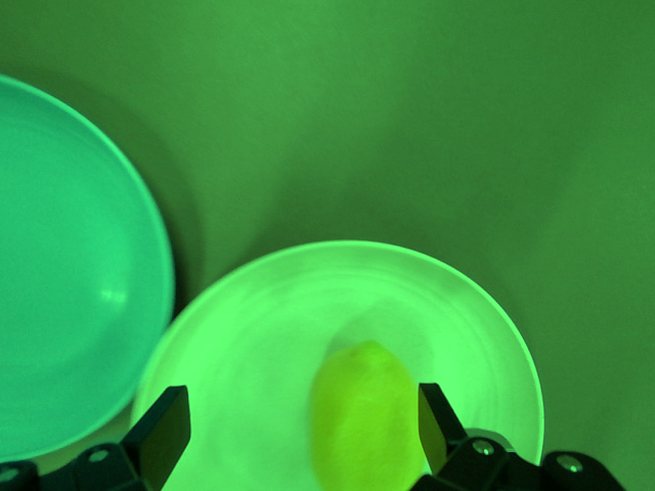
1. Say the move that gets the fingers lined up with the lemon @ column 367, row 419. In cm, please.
Correction is 2.9 cm to the right and 2.6 cm down.
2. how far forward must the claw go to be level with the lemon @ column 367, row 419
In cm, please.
The lemon @ column 367, row 419: 2.2 cm.
